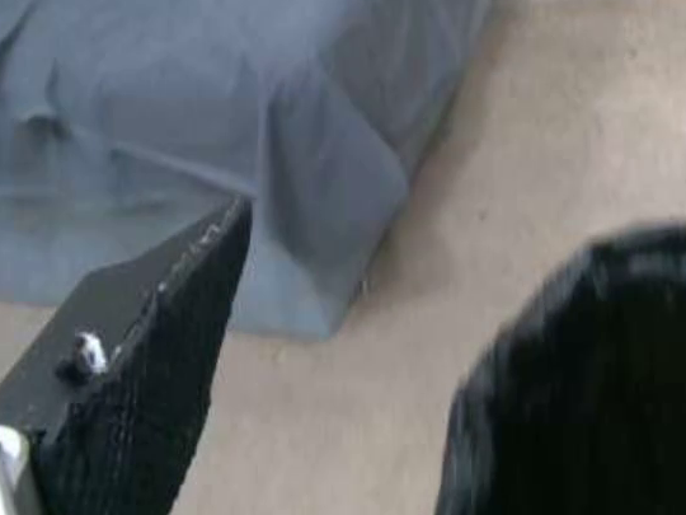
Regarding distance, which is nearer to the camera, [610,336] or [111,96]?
[610,336]

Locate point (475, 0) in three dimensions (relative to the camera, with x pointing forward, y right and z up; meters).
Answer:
(0.994, 0.216, 0.315)

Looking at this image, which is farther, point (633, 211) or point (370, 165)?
point (633, 211)

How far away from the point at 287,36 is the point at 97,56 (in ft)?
0.747

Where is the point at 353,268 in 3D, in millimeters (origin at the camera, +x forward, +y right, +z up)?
(761, 14, -11)

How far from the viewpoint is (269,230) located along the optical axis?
25.17 inches

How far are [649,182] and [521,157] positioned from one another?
0.186 metres

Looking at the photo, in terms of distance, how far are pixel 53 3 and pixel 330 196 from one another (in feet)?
1.722

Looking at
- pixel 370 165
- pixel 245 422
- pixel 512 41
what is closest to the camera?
pixel 370 165

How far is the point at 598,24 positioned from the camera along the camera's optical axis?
1.045 m

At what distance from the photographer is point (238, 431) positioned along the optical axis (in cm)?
73.2

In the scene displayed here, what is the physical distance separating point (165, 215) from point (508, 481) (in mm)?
556

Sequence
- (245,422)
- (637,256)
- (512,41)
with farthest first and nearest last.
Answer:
(512,41) > (245,422) > (637,256)

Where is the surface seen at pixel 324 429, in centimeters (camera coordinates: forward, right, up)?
(69.2, -1.8, -14.0)

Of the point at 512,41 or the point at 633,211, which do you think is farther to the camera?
the point at 512,41

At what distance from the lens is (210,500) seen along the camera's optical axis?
2.236 feet

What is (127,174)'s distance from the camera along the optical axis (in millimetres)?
727

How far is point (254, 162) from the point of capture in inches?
24.98

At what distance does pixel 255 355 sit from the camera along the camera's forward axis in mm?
798

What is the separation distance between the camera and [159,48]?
2.218 feet

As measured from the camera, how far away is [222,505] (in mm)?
673

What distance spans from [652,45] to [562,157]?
0.886 ft

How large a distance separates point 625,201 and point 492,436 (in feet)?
1.797
